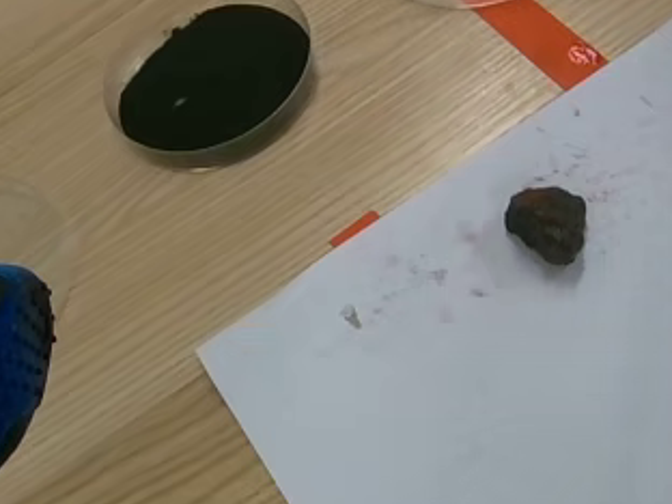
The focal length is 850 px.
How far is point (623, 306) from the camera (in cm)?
26.7
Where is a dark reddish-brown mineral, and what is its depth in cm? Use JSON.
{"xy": [548, 218], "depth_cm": 26.8}
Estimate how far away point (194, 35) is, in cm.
36.4
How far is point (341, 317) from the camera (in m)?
0.289
